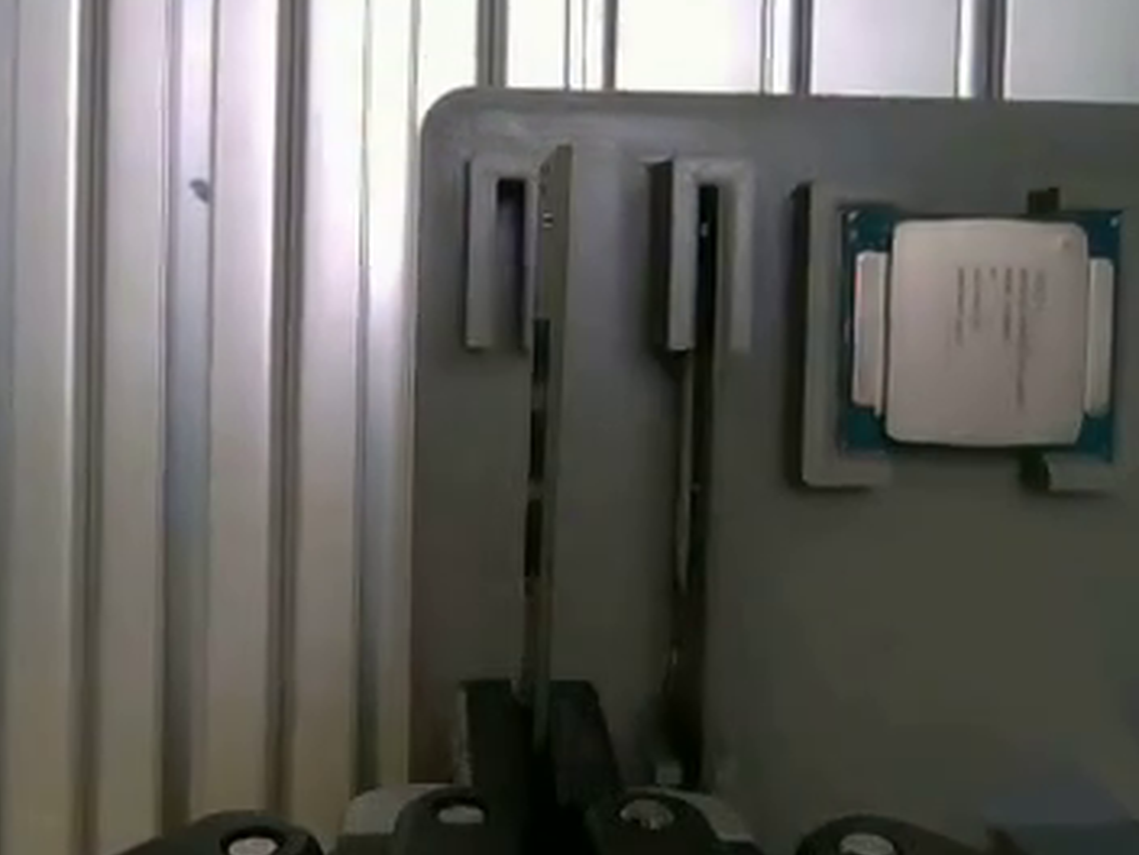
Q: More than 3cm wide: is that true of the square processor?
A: yes
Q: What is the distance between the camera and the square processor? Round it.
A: 24cm
